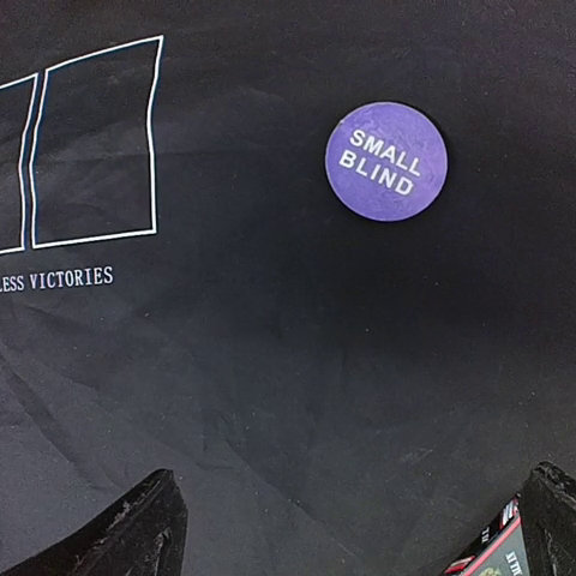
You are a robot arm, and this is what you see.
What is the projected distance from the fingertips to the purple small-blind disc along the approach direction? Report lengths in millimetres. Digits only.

95

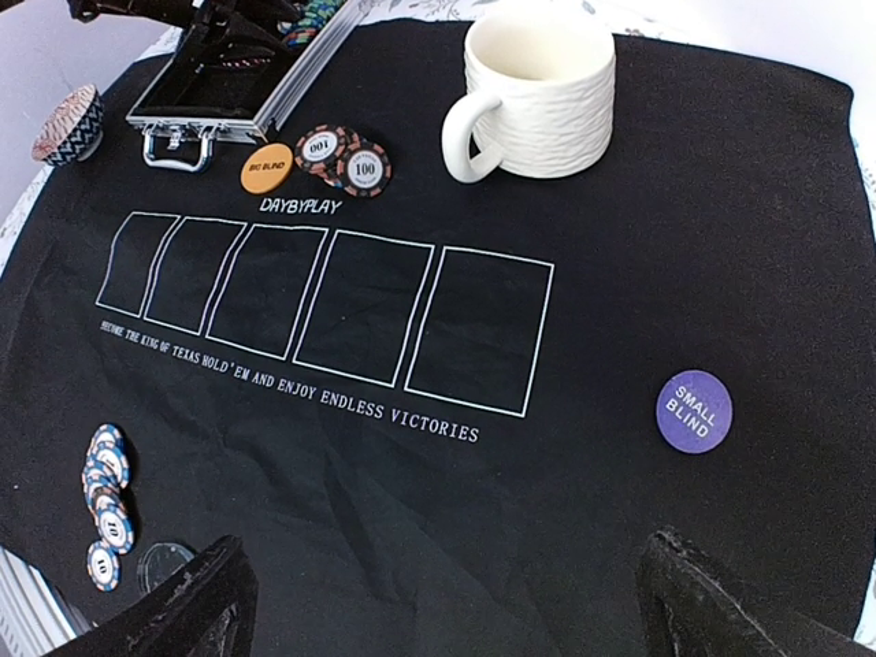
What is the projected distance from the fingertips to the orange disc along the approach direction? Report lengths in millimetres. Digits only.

310

